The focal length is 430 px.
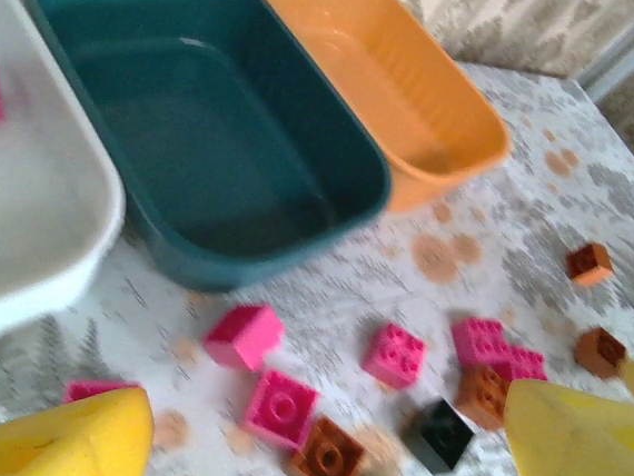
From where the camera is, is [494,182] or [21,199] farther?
[494,182]

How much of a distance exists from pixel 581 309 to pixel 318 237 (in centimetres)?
30.8

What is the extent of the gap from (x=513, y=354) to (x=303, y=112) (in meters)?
0.240

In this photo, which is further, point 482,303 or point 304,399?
point 482,303

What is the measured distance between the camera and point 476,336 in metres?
0.311

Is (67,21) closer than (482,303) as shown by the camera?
Yes

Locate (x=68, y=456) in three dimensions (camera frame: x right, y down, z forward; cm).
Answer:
(-3.8, 3.4, 6.6)

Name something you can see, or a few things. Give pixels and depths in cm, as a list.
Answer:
- teal tray [215,124]: 33.8 cm

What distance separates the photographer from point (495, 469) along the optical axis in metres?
0.281

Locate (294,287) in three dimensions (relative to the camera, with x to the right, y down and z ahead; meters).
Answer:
(-0.015, 0.034, 0.293)

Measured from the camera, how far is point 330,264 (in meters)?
0.316

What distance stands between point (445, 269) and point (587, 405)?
0.289 m

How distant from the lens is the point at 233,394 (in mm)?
241

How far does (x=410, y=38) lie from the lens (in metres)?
0.433

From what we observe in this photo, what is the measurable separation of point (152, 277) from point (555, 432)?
0.231 m

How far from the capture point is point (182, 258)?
21.3 cm

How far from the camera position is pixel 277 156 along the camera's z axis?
0.344 meters

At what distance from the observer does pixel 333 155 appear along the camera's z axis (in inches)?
12.72
